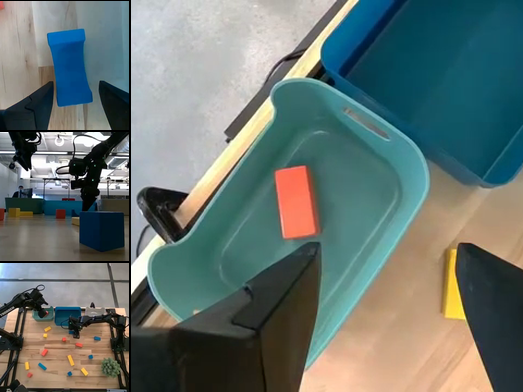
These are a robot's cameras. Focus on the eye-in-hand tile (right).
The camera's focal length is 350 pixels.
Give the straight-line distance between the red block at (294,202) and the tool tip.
20.7 centimeters
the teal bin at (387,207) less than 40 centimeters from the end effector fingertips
yes
